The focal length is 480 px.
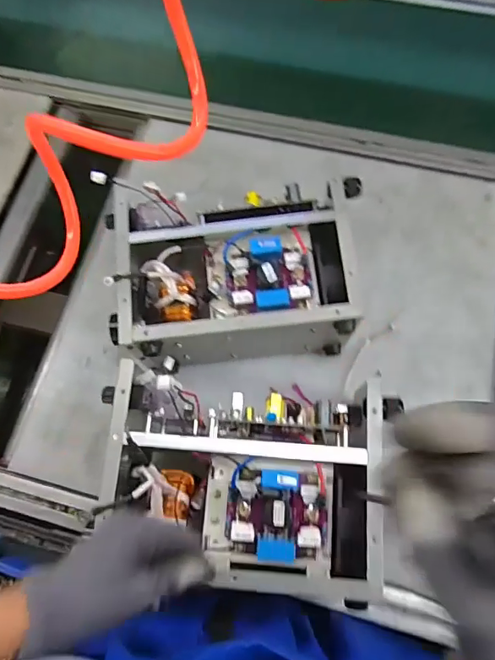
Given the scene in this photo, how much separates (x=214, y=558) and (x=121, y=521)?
16.0 centimetres

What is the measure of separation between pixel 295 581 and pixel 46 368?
1.435 ft

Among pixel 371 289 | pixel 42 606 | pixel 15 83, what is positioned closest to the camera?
pixel 42 606

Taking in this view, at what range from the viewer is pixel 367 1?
91.1cm

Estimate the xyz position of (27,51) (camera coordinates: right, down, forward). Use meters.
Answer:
(-0.419, -0.530, 0.907)

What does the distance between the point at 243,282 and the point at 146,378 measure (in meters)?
0.159

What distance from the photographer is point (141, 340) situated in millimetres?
521

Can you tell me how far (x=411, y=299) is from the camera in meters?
0.671

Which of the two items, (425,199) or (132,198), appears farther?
(425,199)

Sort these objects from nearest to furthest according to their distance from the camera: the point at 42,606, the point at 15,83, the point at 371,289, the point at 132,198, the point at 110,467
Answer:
the point at 42,606
the point at 110,467
the point at 132,198
the point at 371,289
the point at 15,83

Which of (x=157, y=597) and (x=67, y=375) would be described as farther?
(x=67, y=375)

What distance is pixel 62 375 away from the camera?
666mm

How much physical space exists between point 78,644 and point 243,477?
21.5cm

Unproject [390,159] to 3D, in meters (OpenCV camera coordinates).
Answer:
(0.223, -0.265, 0.742)

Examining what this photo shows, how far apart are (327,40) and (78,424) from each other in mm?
865

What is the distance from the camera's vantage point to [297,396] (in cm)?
64.4

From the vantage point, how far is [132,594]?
331 mm

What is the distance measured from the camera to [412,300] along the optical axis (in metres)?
0.671

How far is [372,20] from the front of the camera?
3.042ft

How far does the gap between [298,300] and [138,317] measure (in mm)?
189

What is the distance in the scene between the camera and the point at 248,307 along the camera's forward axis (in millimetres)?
559

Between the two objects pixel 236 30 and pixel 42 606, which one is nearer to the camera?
pixel 42 606

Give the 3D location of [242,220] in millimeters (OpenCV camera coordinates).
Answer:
(-7, -131, 571)
